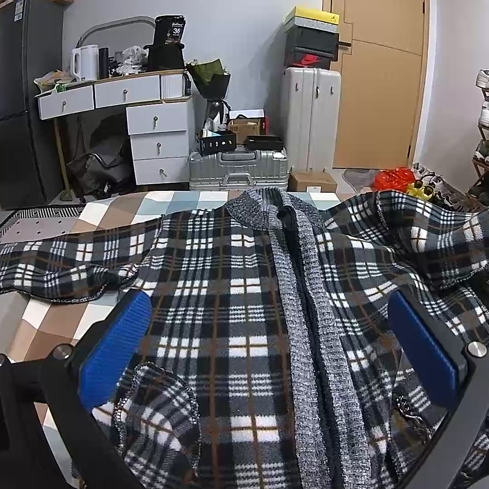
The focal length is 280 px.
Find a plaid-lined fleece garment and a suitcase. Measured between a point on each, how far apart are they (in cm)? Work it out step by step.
Plaid-lined fleece garment: at (269, 372), depth ~ 25.0 cm
Suitcase: at (242, 168), depth ~ 125.7 cm
Difference across the image ~ 37.8 cm
Depth difference = 125.7 - 25.0 = 100.7 cm
Total distance = sqrt(difference across the image**2 + depth difference**2) = sqrt(37.8**2 + 100.7**2) = 107.6 cm
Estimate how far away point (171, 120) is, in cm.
131.5
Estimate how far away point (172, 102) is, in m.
1.279
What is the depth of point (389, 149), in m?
2.075
